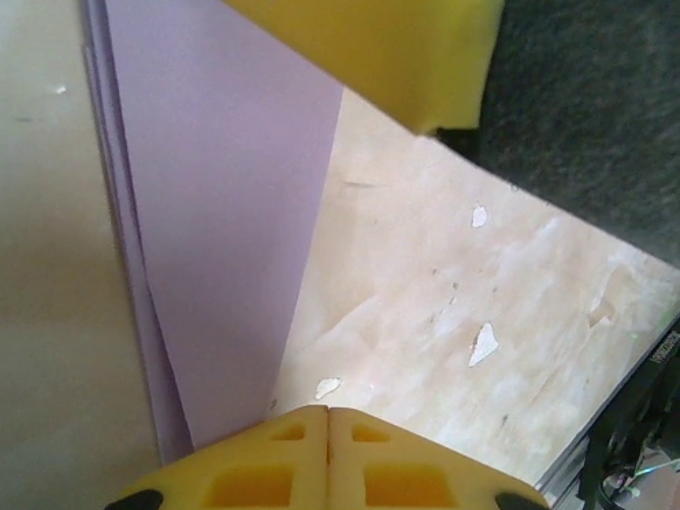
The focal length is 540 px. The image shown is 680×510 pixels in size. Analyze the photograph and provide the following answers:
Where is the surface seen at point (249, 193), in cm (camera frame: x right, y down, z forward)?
(-1.3, -0.9, 7.9)

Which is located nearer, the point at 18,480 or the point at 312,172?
the point at 18,480

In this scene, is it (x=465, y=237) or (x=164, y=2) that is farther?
(x=465, y=237)

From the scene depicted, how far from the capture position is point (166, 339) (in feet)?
0.249

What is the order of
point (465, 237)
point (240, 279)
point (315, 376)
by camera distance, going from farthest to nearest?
point (465, 237) → point (315, 376) → point (240, 279)

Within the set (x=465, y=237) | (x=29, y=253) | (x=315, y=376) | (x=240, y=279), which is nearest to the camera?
(x=29, y=253)

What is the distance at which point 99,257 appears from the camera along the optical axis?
0.214 feet

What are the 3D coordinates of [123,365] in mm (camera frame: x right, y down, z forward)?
(-29, 15, 72)

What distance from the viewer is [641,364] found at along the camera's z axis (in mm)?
325

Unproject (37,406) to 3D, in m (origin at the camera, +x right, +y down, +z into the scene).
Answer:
(-0.037, 0.019, 0.065)

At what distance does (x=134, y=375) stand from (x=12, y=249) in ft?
0.082

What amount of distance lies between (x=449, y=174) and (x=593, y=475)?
0.249 metres

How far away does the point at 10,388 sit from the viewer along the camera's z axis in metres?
0.062

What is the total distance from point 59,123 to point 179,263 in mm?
24

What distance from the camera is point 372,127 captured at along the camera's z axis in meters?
0.094

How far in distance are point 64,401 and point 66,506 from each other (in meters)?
0.017

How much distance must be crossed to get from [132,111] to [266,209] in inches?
1.01

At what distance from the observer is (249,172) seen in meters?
0.078

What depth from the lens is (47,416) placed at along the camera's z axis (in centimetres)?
6.7

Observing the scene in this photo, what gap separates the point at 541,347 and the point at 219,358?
13.7 centimetres

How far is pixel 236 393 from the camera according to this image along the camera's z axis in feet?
0.293

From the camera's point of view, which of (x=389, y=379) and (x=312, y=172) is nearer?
(x=312, y=172)

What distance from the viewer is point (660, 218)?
46mm
